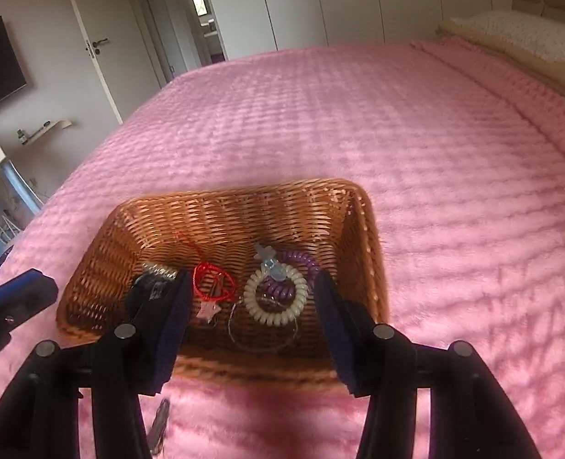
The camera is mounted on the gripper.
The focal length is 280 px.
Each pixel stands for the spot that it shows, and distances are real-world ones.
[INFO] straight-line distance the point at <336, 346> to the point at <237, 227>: 8.9in
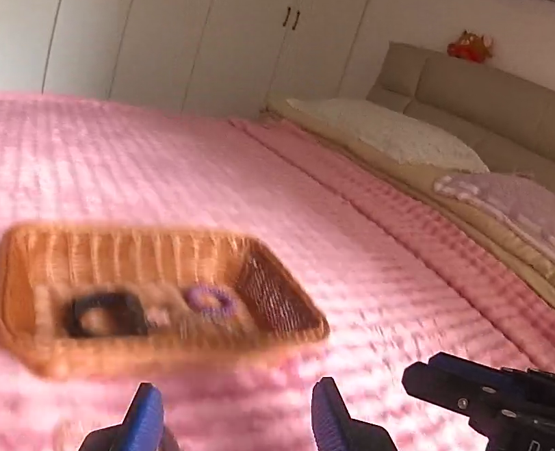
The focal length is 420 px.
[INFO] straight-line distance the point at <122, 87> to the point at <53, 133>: 50.8in
